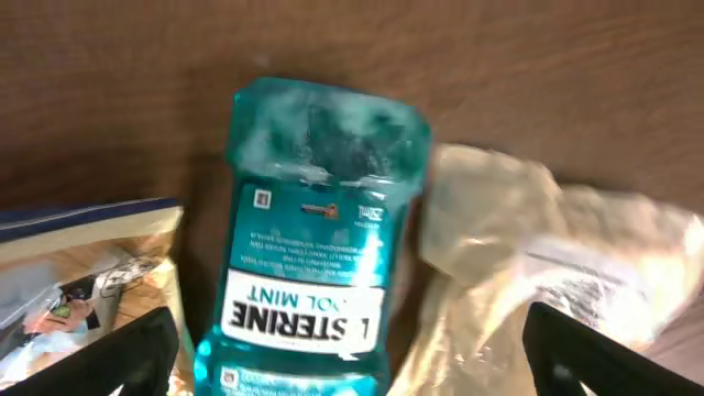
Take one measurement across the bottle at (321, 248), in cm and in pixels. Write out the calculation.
Physical size ≈ 6.3 cm
Edge pixels: (228, 235), (399, 259)
Size in pixels = sqrt((399 - 228)^2 + (259 - 235)^2) = 173 px
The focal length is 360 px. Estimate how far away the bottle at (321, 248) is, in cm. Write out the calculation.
Distance = focal length * physical size / size in pixels = 360 * 6.3 / 173 = 13.1 cm
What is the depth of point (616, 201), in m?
0.184
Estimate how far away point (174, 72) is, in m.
0.145
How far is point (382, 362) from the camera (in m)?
0.137
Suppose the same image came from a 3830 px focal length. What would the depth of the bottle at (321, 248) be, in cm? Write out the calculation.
Distance = focal length * physical size / size in pixels = 3830 * 6.3 / 173 = 139.5 cm
